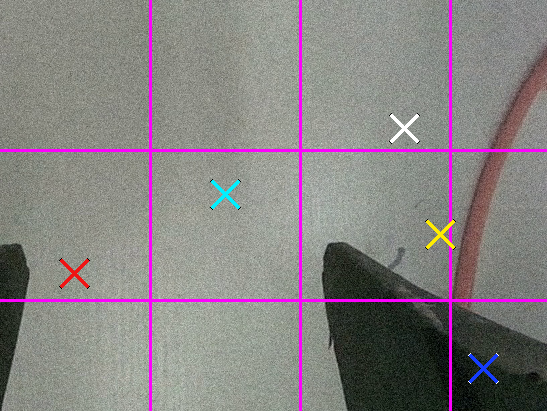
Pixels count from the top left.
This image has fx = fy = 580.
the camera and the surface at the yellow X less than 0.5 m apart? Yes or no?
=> yes
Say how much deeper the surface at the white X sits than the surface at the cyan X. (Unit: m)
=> 0.058 m
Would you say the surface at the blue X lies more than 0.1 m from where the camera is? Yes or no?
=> no
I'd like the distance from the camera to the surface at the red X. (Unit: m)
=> 0.278 m
